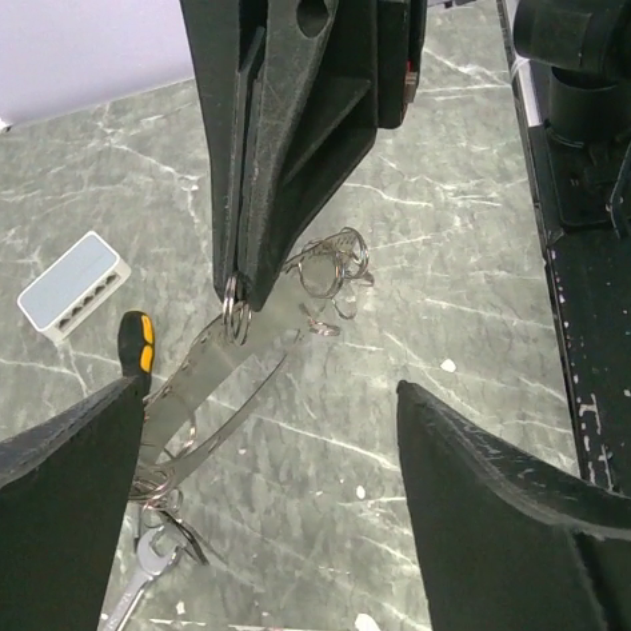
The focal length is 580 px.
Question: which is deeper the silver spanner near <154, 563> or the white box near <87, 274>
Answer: The white box.

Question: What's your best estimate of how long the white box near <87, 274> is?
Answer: About 0.104m.

